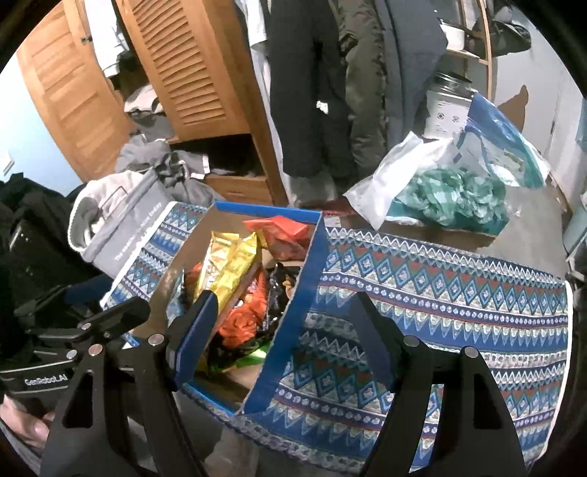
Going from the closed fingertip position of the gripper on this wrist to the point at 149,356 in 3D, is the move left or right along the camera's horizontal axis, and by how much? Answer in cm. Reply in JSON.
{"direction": "left", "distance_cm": 5.2}

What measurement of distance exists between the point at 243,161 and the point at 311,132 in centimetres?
66.0

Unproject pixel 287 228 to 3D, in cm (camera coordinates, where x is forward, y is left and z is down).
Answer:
(31.7, -0.5, -1.3)

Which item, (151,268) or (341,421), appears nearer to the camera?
(341,421)

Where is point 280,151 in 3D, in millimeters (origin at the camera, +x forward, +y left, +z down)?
(691, 13, -276)

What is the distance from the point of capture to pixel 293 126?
54.1 cm

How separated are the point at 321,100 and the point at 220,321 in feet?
1.782

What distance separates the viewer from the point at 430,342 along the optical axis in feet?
0.924

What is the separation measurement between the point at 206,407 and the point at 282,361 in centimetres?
16.4

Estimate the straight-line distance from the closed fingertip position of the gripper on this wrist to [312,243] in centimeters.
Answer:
18.4

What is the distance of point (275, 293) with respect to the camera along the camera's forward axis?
29.1cm

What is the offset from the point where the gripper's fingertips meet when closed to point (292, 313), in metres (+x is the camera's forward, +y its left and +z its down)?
(0.148, -0.009, 0.060)

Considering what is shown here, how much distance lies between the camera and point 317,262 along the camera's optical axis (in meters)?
0.353

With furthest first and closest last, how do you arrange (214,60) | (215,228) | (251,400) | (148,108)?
1. (148,108)
2. (214,60)
3. (215,228)
4. (251,400)

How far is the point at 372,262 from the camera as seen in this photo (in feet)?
1.237

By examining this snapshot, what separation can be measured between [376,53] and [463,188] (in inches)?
13.61

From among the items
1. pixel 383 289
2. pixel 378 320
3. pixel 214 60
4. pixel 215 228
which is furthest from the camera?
pixel 214 60

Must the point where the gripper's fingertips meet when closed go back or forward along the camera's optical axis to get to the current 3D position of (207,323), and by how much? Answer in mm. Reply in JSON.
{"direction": "back", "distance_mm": 32}

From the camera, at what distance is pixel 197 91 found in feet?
2.058

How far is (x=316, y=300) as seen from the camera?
0.370 metres

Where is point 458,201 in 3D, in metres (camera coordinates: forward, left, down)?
(0.378, -0.376, -0.077)

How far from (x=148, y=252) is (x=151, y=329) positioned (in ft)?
0.995

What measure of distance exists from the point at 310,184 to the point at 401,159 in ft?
1.319

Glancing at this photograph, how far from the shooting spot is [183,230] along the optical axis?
578mm

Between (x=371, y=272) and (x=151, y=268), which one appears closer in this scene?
(x=371, y=272)

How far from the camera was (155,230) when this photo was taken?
0.599 meters
